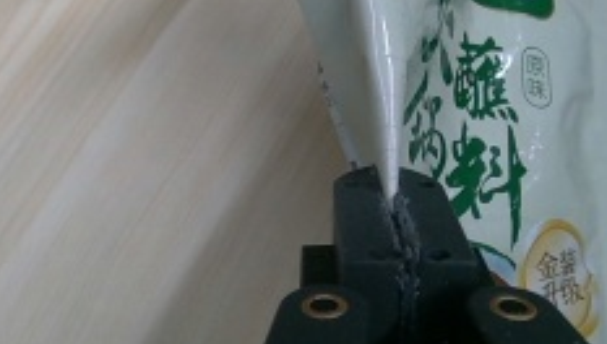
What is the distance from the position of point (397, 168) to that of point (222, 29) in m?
0.101

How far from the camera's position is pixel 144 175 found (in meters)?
0.157

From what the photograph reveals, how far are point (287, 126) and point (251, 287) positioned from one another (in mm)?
49

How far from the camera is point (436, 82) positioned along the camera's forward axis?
120mm

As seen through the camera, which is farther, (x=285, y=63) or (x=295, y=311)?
(x=285, y=63)

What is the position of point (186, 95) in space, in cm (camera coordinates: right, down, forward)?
(-3.4, -2.3, 16.9)

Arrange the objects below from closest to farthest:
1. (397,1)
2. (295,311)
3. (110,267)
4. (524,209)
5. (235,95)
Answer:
1. (295,311)
2. (397,1)
3. (524,209)
4. (110,267)
5. (235,95)

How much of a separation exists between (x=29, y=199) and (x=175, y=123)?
4.3 centimetres

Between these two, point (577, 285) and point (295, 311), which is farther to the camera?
point (577, 285)

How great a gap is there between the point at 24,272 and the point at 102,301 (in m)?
0.021

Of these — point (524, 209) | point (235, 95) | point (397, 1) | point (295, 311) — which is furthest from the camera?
point (235, 95)

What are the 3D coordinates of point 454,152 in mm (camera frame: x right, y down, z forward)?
(32, -4, 119)

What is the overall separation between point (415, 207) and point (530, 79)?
6.7 centimetres

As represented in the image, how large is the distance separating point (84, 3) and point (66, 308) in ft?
0.304

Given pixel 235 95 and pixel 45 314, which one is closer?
pixel 45 314

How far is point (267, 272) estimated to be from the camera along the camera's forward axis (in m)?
0.151

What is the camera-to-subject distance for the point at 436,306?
0.260 feet

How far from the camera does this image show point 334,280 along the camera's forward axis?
0.086m

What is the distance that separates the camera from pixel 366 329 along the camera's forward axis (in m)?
0.066

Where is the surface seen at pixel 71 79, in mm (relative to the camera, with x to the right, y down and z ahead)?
(-66, -27, 166)

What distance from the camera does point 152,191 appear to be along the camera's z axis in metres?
0.156

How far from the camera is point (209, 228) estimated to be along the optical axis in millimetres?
154

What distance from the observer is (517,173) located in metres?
0.127
